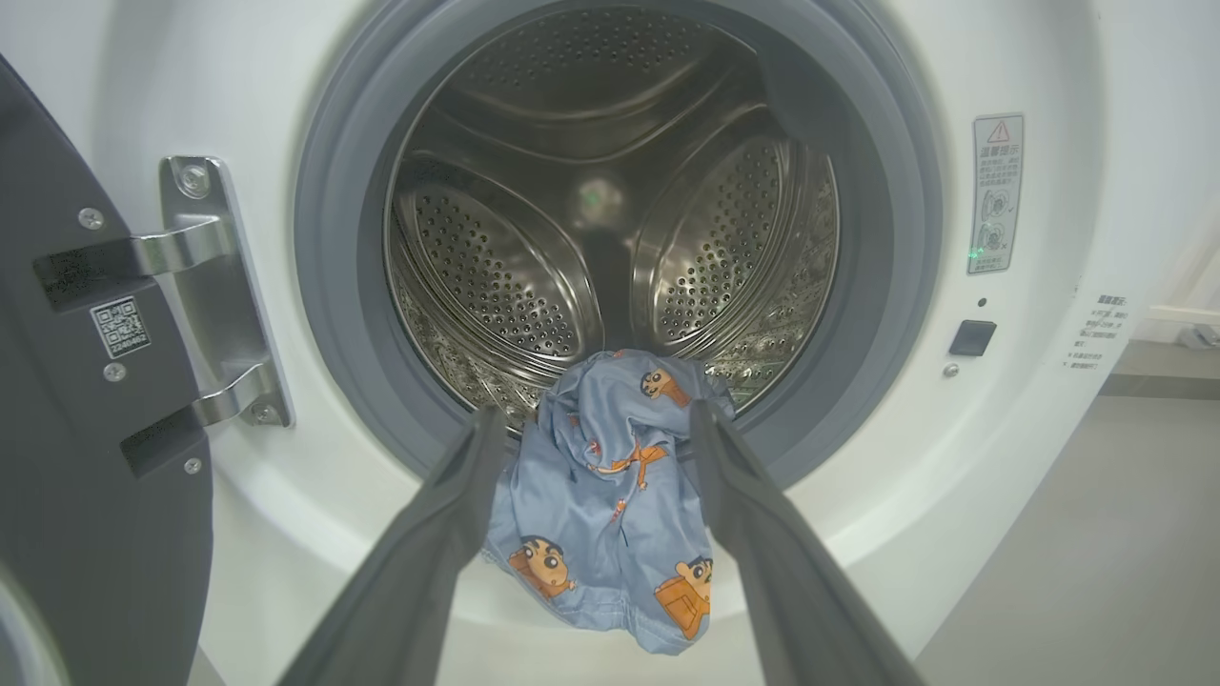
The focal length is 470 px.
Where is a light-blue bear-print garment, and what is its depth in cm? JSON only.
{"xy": [595, 534], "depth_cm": 27.9}
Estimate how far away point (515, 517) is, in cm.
27.6
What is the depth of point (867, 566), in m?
0.32
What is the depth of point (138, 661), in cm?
17.8
